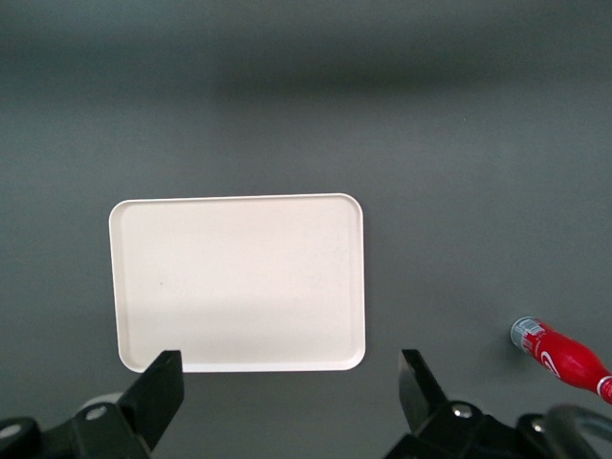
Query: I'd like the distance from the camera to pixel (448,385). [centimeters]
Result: Roughly 56.6 cm from the viewpoint.
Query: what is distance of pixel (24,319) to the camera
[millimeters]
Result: Approximately 575 mm.
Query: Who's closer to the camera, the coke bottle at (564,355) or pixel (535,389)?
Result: The coke bottle at (564,355), by the look of it.
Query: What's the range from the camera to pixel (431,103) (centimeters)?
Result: Maybe 53.9 cm.
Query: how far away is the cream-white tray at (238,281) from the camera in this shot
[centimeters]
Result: I'd estimate 56.1 cm.
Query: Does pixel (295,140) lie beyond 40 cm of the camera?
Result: Yes.
